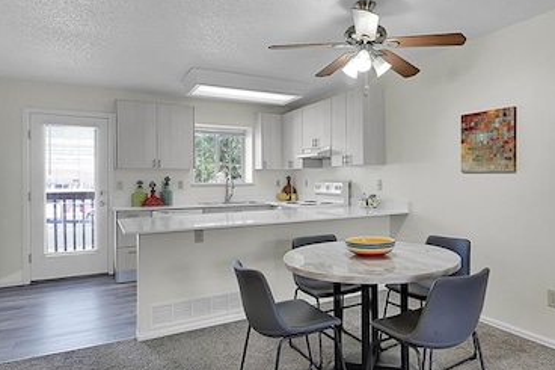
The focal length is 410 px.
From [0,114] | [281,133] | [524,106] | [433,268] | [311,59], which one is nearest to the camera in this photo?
[433,268]

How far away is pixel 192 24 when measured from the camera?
3.27 metres

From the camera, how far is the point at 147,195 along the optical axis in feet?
19.1

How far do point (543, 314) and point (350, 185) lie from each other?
274 cm

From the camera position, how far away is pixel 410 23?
117 inches

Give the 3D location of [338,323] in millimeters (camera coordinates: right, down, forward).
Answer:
(344, 752, 2217)

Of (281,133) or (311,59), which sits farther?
(281,133)

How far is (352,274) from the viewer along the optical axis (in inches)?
79.5

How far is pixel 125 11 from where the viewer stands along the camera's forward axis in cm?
306

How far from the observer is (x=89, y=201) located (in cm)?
564

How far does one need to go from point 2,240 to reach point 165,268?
284cm

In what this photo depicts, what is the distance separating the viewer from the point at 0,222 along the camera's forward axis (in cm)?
523

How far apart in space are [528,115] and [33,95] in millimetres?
5384

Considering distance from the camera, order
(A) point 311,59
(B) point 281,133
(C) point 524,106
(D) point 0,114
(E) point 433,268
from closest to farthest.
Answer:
(E) point 433,268 < (C) point 524,106 < (A) point 311,59 < (D) point 0,114 < (B) point 281,133

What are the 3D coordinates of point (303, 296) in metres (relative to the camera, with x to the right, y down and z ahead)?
(0.29, 1.10, 4.08)

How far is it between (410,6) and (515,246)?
6.56ft

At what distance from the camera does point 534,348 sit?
276cm

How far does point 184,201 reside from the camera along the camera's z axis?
6.12m

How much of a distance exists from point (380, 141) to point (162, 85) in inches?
111

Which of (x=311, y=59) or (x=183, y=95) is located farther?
(x=183, y=95)

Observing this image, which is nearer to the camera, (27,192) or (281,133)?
(27,192)

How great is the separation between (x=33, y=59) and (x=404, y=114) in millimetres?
3742

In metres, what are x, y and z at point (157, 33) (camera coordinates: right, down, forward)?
(-0.95, -1.24, 3.51)
